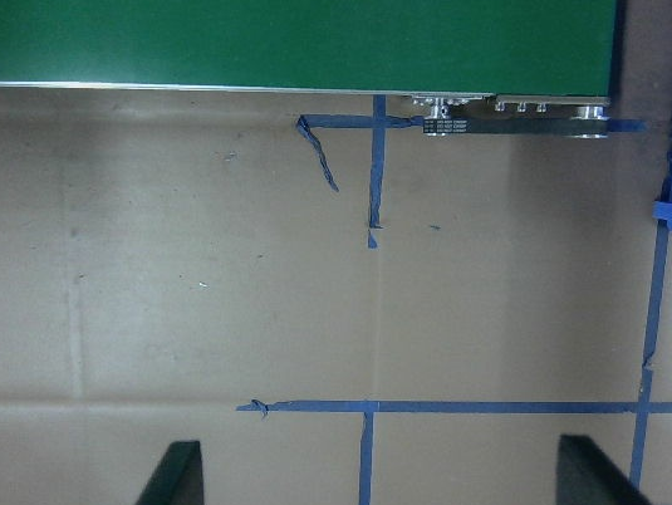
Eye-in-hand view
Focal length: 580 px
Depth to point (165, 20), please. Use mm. 379 millimetres.
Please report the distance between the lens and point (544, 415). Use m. 0.507 metres.
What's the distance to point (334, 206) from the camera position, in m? 0.472 metres.
